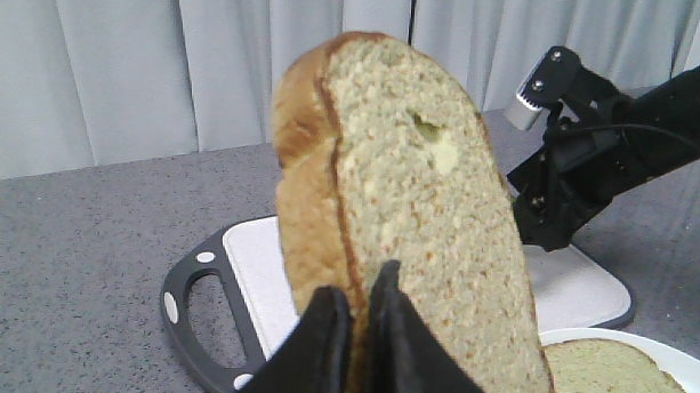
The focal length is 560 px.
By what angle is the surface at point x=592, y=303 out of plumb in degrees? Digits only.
88
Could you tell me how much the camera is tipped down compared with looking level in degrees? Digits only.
30
